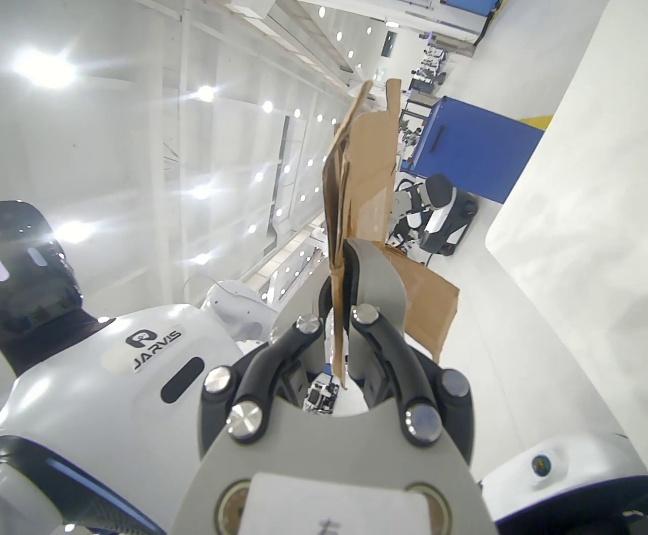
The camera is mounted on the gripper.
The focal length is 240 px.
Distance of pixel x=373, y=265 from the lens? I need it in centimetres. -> Roughly 10.2cm.
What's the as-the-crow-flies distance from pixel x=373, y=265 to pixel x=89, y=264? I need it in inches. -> Roughly 171.4in.
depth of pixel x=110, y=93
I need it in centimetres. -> Roughly 259.3cm.
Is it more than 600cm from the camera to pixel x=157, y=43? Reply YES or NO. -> NO.
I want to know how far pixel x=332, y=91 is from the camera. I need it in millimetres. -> Roughly 6476mm.
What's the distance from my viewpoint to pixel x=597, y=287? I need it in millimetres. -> Roughly 301mm.
